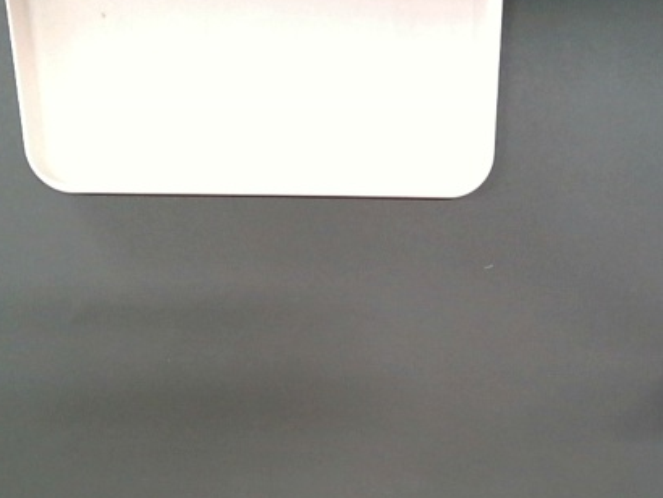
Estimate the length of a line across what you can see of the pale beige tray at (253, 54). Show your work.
Physical size ≈ 37.7 cm
Edge pixels: (13, 61), (498, 61)
Size in the image = 498 - 13 = 485 px
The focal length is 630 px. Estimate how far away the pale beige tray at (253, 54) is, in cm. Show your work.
Depth = focal length · physical size / size in the image = 630 · 37.7 / 485 = 49.0 cm
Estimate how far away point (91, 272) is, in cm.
52.9
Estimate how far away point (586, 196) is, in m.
0.517
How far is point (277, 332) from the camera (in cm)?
54.4
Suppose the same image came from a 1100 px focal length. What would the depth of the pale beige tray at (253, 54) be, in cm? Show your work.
Depth = focal length · physical size / size in the image = 1100 · 37.7 / 485 = 85.5 cm
